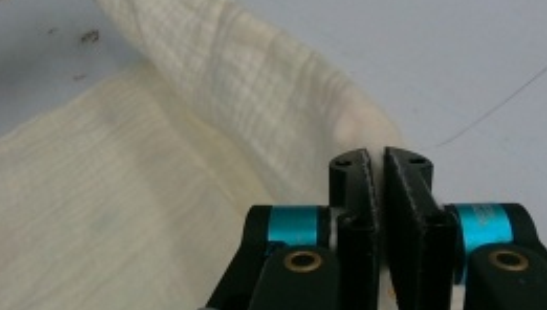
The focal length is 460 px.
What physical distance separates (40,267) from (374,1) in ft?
0.845

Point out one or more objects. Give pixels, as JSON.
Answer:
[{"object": "cloth", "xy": [200, 55]}]

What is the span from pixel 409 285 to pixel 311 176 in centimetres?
9.7

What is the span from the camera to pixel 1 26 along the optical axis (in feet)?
1.535

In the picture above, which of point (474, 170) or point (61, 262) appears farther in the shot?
point (61, 262)

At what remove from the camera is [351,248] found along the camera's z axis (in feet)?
0.250

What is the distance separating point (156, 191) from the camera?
257 mm

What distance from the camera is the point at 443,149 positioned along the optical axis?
0.213m

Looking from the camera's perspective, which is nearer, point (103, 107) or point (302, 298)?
point (302, 298)

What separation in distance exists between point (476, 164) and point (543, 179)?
2.9cm

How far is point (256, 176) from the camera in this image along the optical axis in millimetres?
240

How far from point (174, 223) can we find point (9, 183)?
13.2cm

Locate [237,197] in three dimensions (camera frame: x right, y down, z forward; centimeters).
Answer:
(-1.7, 2.2, 23.4)

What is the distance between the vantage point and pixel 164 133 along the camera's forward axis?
0.941ft

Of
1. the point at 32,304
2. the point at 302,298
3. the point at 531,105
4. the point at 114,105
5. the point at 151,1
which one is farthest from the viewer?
the point at 114,105

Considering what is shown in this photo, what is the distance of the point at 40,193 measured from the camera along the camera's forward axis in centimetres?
28.7

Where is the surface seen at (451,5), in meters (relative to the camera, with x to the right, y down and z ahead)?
(0.114, -0.096, 0.283)

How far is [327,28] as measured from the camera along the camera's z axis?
0.307 m
